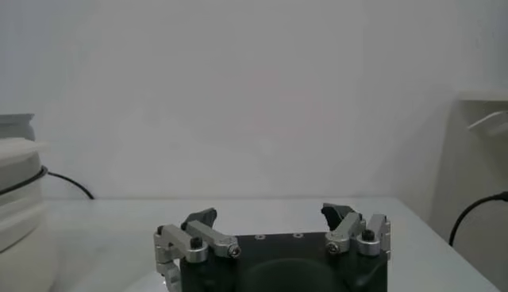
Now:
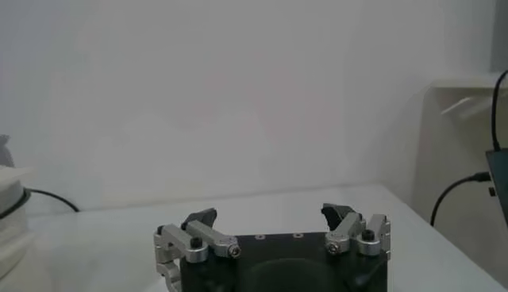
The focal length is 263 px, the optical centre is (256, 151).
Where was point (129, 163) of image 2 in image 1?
[145, 155]
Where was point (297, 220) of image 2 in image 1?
[305, 225]
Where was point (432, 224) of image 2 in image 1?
[450, 244]
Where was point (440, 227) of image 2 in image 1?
[459, 248]
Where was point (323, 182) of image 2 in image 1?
[336, 190]
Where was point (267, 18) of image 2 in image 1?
[291, 21]
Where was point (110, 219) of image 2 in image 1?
[121, 208]
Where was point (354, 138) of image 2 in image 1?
[371, 147]
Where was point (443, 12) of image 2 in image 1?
[475, 22]
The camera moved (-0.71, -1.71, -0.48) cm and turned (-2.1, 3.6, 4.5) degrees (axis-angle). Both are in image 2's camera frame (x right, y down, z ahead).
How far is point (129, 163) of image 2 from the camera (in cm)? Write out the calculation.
Match in image 1: (145, 155)
Lens distortion: small
With the camera's turn undone = (145, 155) rotated by (2.1, -3.6, -4.5) degrees = (125, 155)
Shift in y = 155 - 163 = -8 px, too small to triangulate
Depth by eye: about 59.8 cm
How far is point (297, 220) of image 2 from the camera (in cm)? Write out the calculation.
Match in image 1: (305, 225)
Lens distortion: small
With the camera's turn undone = (305, 225) rotated by (2.1, -3.6, -4.5) degrees = (293, 211)
Shift in y = 211 - 220 = -9 px, too small to triangulate
Depth by eye: about 47.8 cm
